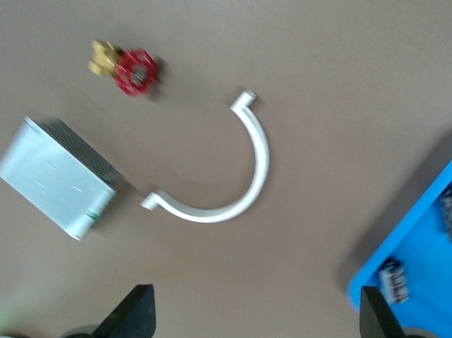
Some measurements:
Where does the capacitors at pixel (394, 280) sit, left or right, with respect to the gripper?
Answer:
right
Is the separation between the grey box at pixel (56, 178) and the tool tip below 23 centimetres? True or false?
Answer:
false
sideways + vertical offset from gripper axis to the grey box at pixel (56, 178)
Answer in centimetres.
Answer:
left: 26.7, up: 3.2
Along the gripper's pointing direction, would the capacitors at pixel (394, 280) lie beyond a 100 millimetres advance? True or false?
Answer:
true
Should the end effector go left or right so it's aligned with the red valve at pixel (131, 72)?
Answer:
left
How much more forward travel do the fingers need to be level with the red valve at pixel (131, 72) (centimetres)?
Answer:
22.6
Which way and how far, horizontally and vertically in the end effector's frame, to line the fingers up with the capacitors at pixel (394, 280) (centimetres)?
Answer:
right: 14.7, down: 8.6
